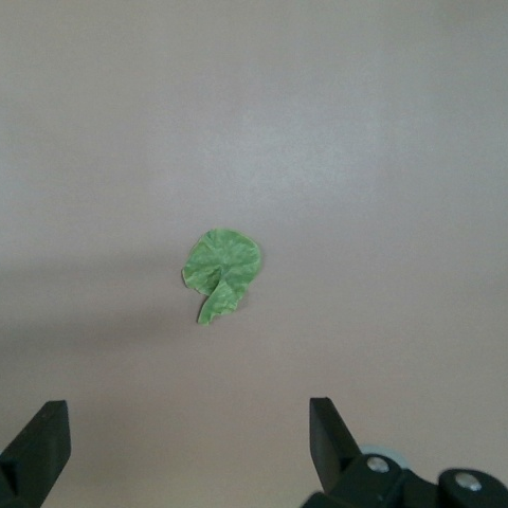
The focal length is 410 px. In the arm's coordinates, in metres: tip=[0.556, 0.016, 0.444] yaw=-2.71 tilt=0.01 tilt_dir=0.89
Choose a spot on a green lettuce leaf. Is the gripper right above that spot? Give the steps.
Green lettuce leaf: pixel (225, 259)
Going straight down, the gripper lands at: (209, 260)
Offset right in the image: about 0.025 m
Offset up in the image: about 0.001 m
Image right, in the arm's axes = (cos(yaw), sin(yaw)) = (cos(-2.71), sin(-2.71)) = (-0.908, -0.418)
Image up, in the arm's axes = (-sin(yaw), cos(yaw)) = (0.418, -0.908)
Move = offset right * image right + offset up * image up = 0.025 * (-0.908, -0.418) + 0.001 * (0.418, -0.908) = (-0.022, -0.011) m
Goal = tip + move = (0.556, 0.016) + (-0.022, -0.011) = (0.534, 0.005) m
Distance to move = sqrt((-0.022)^2 + (-0.011)^2) = 0.025 m
Lined up (within 0.02 m)? 0.025 >= 0.02, so no
